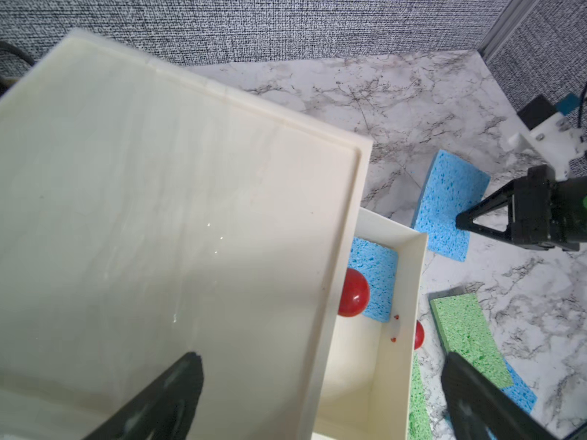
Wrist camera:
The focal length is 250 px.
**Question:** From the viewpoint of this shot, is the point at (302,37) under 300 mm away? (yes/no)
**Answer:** no

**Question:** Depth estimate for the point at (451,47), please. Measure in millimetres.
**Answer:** 572 mm

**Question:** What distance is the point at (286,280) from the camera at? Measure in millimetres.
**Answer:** 124 mm

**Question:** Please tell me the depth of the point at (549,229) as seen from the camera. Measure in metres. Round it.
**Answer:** 0.20 m

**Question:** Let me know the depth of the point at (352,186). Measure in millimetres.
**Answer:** 150 mm

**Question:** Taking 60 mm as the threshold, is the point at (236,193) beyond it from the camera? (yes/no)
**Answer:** yes

